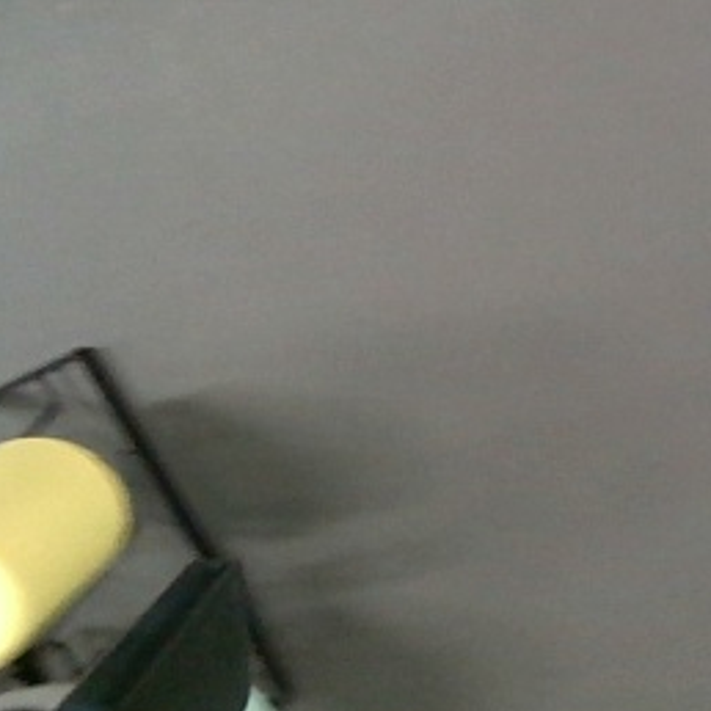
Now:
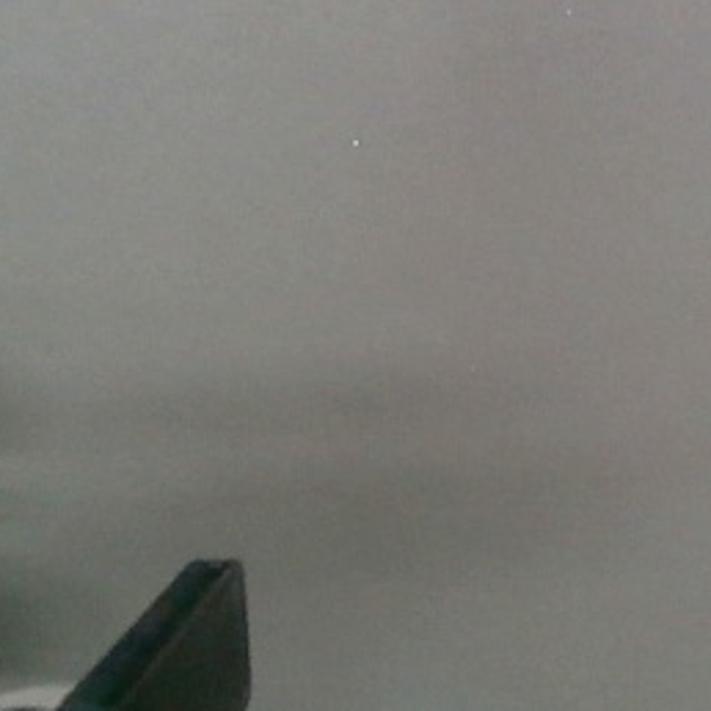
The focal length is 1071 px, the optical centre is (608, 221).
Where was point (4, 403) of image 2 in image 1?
[397, 448]
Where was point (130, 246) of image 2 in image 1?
[499, 252]
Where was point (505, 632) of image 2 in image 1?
out of view
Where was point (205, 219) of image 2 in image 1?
[573, 204]
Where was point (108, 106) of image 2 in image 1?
[445, 106]
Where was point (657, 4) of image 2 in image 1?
out of view
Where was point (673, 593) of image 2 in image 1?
out of view
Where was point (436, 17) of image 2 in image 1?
out of view
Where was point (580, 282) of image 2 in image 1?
out of view
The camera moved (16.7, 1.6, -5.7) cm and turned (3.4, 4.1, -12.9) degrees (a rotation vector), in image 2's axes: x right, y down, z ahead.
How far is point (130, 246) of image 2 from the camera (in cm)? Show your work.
In image 1: (499, 252)
Lens distortion: small
Corrected for the turn = (499, 252) rotated by (-3.4, -4.1, 12.9) degrees = (410, 282)
Shift in x = 410 - 130 = 280 px
Pixels from centre = 410 - 608 = -198 px
Depth = (focal length * move right - pixels from centre * move ahead) / shift = (1071 * 16.7 - (-198) * (-5.7)) / 280 = (17885.7 - 1128.6) / 280 = 16757.1 / 280 = 59.8 cm
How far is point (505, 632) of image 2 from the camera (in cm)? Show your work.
In image 1: out of view, so can't triangulate
Depth by eye ~ 62.7 cm
